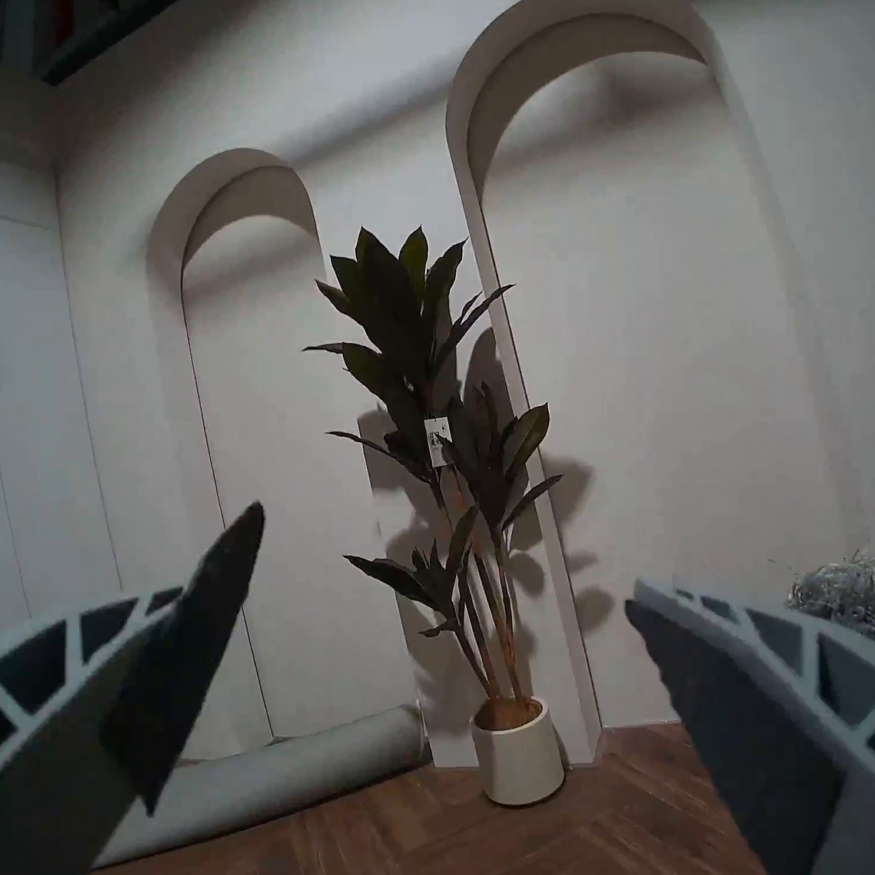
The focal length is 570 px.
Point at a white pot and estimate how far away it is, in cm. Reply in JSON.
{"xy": [521, 772], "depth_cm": 139.3}
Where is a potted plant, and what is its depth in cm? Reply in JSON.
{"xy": [391, 294], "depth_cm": 140.3}
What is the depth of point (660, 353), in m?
1.63
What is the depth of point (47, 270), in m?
2.17
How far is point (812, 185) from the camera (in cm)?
130.9
